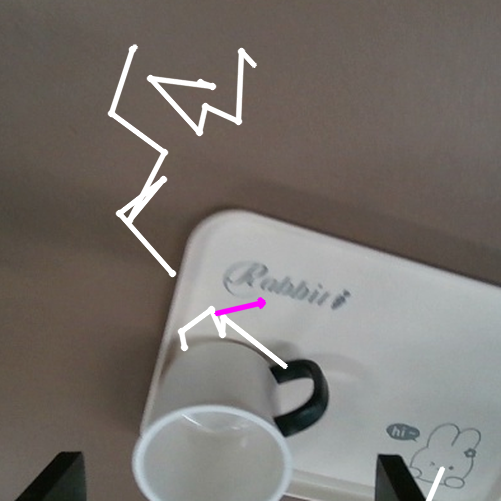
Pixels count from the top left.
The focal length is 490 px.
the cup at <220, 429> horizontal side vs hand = left
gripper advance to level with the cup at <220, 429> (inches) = 8.8
